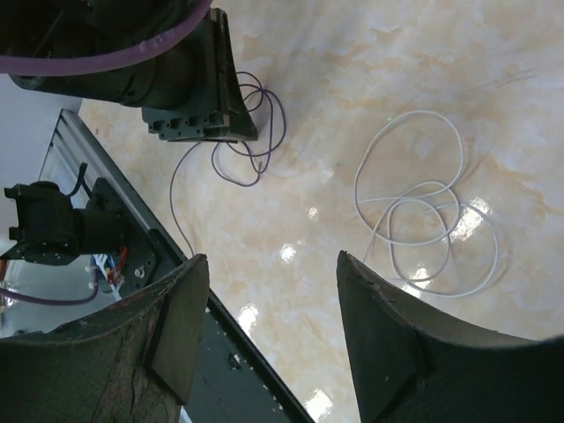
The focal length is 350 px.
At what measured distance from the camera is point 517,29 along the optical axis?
8.98 inches

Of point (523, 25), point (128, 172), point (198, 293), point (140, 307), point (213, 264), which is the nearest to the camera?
point (140, 307)

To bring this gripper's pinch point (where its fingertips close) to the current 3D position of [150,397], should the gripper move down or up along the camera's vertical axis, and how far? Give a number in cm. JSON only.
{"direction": "down", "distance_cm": 2.2}

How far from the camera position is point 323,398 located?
0.993 ft

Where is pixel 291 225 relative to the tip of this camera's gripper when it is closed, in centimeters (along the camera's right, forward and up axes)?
(1.3, 18.0, 1.0)

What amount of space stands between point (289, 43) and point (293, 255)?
207 mm

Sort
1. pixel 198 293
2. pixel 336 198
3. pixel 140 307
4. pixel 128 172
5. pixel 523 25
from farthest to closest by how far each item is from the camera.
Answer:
pixel 128 172, pixel 336 198, pixel 523 25, pixel 198 293, pixel 140 307

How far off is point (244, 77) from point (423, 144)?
0.208m

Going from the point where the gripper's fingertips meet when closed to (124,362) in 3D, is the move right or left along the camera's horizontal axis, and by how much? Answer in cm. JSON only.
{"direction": "left", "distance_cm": 2.7}

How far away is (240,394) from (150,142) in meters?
0.336

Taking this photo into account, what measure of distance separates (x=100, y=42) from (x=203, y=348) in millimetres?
319

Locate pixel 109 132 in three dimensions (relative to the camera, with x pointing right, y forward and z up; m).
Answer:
(-0.269, 0.535, 0.128)

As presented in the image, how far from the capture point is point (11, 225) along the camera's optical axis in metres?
0.350

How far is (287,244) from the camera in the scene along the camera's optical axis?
33.1 cm

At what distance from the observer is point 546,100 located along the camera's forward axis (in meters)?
0.218

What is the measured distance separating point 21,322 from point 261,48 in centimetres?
72.5

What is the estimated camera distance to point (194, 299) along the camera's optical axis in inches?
4.70

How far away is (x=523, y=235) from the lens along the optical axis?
223 mm

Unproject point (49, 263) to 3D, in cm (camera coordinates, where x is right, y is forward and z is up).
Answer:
(-28.2, 41.5, -6.0)

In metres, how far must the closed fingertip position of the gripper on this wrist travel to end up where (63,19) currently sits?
0.152

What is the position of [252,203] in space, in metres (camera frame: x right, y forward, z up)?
(-0.030, 0.359, 0.012)

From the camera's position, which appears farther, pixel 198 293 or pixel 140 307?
pixel 198 293

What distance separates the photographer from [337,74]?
30.6 cm

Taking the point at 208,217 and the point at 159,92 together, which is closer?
the point at 159,92

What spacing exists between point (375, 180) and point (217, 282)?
0.685 feet

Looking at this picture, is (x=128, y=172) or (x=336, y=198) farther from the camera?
(x=128, y=172)

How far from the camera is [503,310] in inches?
8.95
